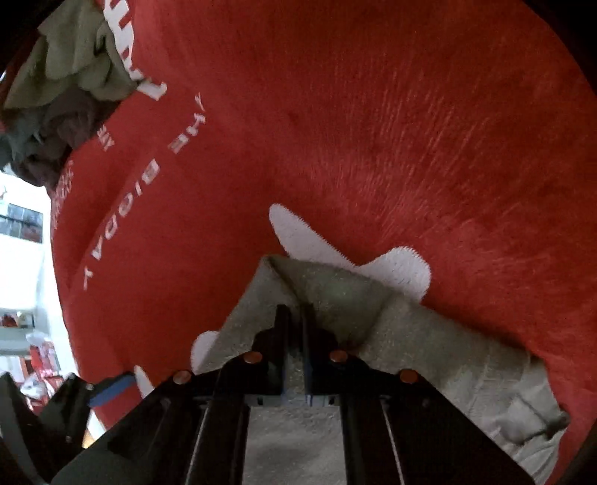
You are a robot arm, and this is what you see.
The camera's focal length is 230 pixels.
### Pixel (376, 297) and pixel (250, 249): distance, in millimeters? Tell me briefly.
Going straight from pixel (376, 297) to pixel (250, 249) covers 90 mm.

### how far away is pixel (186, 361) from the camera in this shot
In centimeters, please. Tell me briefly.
The estimated depth of pixel (186, 361) from the camera is 15.1 cm.

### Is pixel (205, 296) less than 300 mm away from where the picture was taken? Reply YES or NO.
YES

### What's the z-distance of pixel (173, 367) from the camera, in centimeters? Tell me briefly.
In this image, the depth of pixel (173, 367) is roughly 15.2 cm.

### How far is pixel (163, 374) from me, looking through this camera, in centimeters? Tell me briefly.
The distance from the camera to pixel (163, 374) is 15.3 cm.

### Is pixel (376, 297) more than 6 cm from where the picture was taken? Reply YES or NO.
YES

